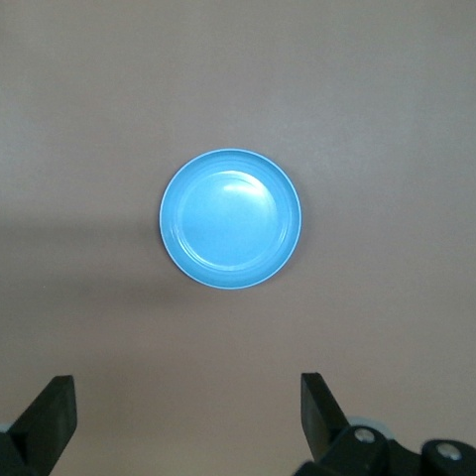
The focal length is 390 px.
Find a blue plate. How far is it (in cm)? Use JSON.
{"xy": [230, 205], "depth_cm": 55.0}
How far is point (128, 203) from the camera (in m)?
0.56
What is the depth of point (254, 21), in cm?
51.9
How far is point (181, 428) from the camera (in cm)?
61.3
